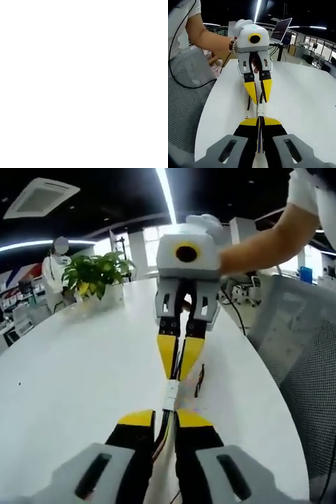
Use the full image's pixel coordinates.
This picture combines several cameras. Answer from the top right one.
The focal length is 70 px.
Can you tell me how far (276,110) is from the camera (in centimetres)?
20.8

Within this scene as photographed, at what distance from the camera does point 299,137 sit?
0.128m

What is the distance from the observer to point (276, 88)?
0.291 metres

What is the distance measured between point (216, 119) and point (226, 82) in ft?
0.563

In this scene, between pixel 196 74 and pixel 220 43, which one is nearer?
pixel 196 74

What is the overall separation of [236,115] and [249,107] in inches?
1.80

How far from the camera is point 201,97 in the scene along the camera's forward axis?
0.734 ft

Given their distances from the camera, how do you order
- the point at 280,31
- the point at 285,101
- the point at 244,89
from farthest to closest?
the point at 280,31 → the point at 244,89 → the point at 285,101

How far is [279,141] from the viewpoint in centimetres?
4.5

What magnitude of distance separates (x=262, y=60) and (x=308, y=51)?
228.23 inches

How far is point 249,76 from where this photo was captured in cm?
16.3

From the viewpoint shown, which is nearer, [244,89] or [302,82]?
[244,89]

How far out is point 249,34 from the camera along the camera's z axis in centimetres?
13.3

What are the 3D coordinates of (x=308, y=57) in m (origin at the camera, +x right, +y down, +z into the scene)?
(3.645, -1.811, 3.644)

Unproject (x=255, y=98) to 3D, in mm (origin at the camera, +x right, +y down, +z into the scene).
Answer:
(7, 30, 154)

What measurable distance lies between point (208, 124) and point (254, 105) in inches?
5.98

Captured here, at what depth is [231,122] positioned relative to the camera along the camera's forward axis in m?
0.172
